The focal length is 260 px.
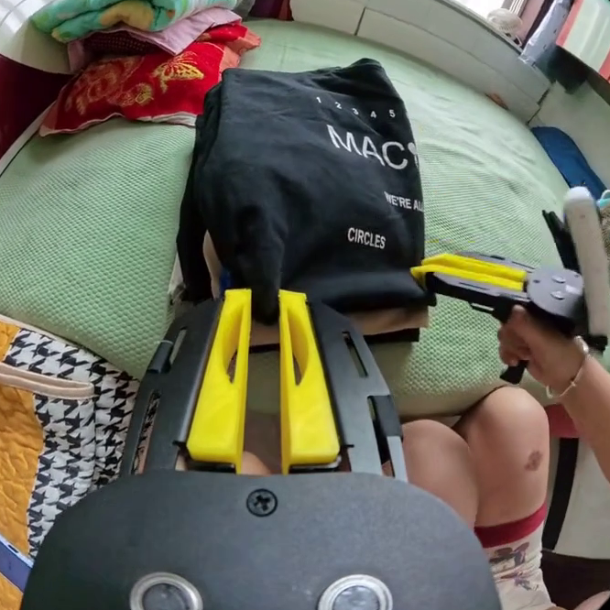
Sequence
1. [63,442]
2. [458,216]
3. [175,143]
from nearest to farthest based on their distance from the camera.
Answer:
[63,442]
[175,143]
[458,216]

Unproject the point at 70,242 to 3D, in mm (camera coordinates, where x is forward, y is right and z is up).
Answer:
(256, -326, 91)

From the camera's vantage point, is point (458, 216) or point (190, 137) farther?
point (458, 216)

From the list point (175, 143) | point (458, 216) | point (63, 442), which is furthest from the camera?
point (458, 216)

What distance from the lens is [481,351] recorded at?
1.239 ft

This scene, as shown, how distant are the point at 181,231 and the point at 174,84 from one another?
0.40 metres

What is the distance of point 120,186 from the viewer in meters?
0.31

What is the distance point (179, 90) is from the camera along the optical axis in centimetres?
36.6

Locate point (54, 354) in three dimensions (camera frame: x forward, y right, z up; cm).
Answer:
(20.9, -29.8, -6.1)

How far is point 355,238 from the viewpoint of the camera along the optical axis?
260 millimetres

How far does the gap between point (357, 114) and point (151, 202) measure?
315 millimetres

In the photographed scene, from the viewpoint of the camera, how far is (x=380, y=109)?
291 millimetres

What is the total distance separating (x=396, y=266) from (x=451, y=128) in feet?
2.35

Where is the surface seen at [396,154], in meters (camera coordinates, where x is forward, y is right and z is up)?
(0.296, 0.125, 0.195)

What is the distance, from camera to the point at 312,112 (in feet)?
0.84

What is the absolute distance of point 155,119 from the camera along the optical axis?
376mm

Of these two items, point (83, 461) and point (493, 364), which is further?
point (493, 364)

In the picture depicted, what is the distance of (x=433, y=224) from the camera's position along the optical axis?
1.404 ft

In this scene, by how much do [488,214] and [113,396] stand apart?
0.79 m

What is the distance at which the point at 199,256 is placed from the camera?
0.775 feet

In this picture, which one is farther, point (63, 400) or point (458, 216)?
point (458, 216)

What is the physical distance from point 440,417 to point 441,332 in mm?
141

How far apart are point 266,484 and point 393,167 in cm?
34.9
